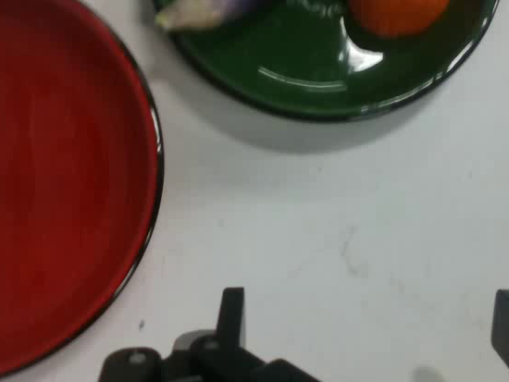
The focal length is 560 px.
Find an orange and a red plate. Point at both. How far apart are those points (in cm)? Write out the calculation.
Orange: pixel (390, 9), depth ≈ 33.6 cm
Red plate: pixel (69, 157), depth ≈ 35.1 cm
Offset across the image ≈ 21.5 cm
Depth offset = 35.1 - 33.6 = 1.5 cm
Straight-line distance = sqrt(offset across the image^2 + depth offset^2) = sqrt(21.5^2 + 1.5^2) = 21.6 cm
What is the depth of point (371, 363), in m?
0.35
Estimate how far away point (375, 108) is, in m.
0.33
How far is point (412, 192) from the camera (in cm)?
36.0
